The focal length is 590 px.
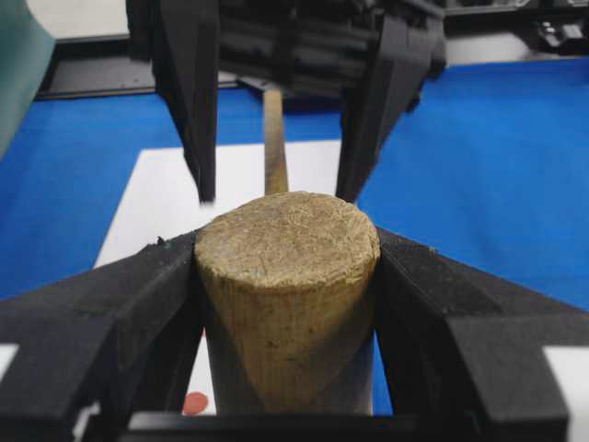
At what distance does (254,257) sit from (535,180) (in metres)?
0.466

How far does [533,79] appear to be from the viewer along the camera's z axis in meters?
0.661

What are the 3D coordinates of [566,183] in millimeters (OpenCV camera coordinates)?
(251, -31, 521)

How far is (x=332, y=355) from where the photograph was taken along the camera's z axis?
0.125m

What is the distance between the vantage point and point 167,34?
0.627 feet

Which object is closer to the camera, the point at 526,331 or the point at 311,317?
the point at 526,331

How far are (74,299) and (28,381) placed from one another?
1.6cm

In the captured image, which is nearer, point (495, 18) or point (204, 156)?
point (204, 156)

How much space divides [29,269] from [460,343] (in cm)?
47.3

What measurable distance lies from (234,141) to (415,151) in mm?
187

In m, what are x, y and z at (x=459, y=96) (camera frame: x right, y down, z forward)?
(0.194, -0.135, 0.650)

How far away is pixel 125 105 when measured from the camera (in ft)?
2.288

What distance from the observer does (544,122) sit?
597 mm

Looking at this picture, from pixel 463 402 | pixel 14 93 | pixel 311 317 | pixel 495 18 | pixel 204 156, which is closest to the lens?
pixel 463 402

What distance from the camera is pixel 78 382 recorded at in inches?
3.48

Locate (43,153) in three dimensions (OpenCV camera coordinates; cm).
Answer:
(-26.1, -7.0, 63.3)

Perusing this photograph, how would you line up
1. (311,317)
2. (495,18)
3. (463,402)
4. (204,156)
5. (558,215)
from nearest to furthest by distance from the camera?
(463,402) < (311,317) < (204,156) < (558,215) < (495,18)

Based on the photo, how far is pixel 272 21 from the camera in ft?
0.719

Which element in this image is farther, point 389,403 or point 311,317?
point 389,403

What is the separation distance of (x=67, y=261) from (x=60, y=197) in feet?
0.315

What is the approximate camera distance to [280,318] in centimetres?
11.8

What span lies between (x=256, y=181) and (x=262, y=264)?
436mm

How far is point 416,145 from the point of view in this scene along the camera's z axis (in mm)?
585
